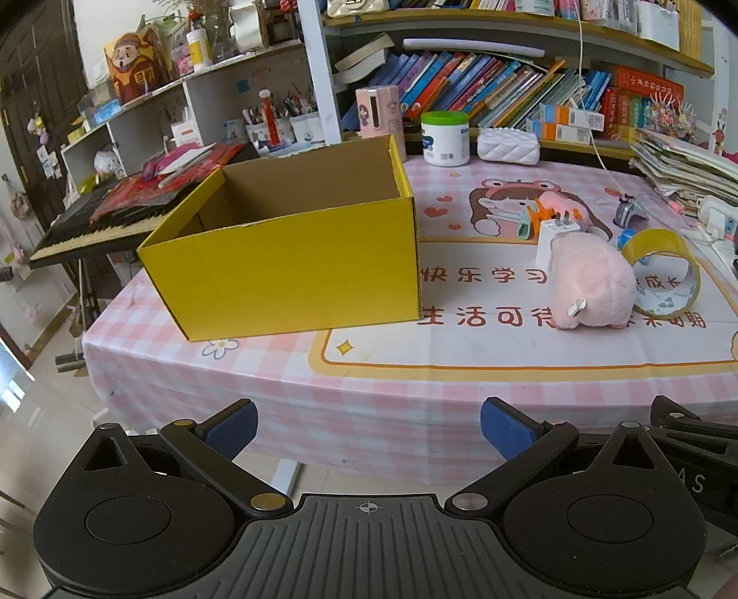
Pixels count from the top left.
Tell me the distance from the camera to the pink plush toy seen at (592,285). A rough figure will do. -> ~233 millimeters
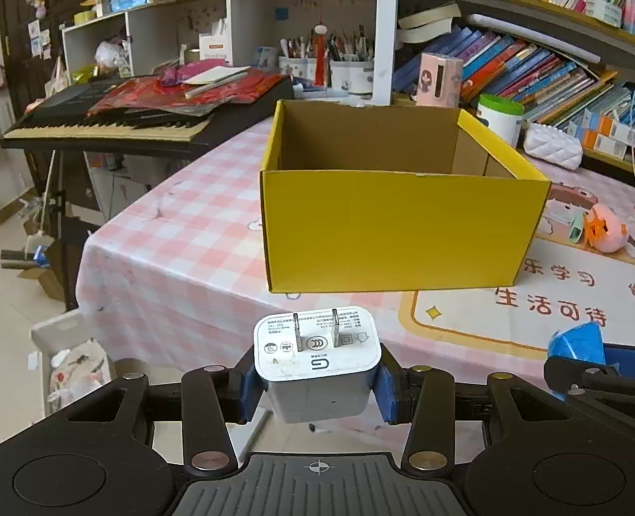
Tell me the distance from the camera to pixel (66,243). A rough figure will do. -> ~1178 millimeters
